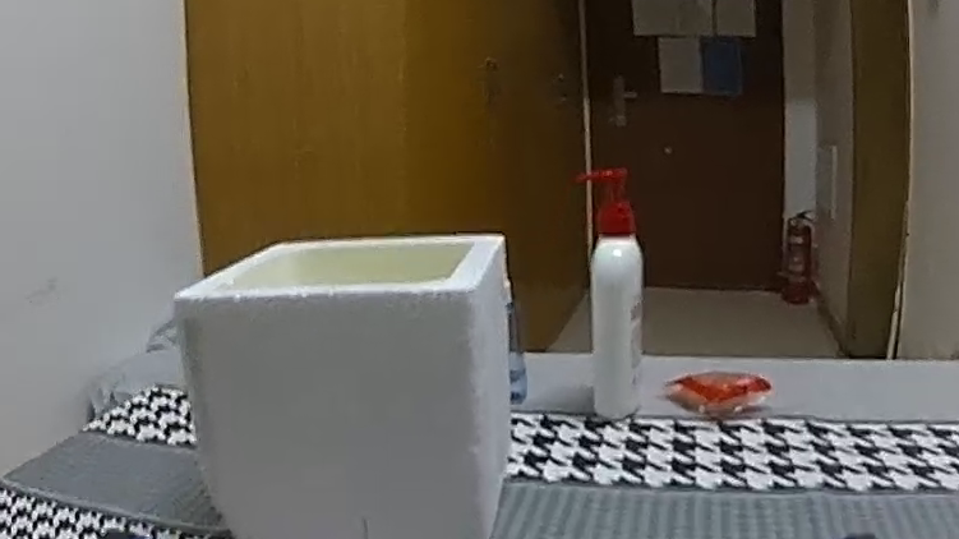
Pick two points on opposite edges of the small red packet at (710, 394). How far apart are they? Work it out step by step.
Real span ≈ 8.6 cm
Edges: (669, 394), (769, 394)
Span in pixels = 769 - 669 = 100 px
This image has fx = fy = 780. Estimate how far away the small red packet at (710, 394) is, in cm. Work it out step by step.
Depth = focal length · real span / span in pixels = 780 · 8.6 / 100 = 67.1 cm
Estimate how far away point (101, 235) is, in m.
1.545
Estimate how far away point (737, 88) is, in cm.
384.7
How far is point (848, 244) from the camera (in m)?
2.954
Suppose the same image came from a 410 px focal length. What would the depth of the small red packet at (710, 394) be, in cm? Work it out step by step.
Depth = focal length · real span / span in pixels = 410 · 8.6 / 100 = 35.3 cm
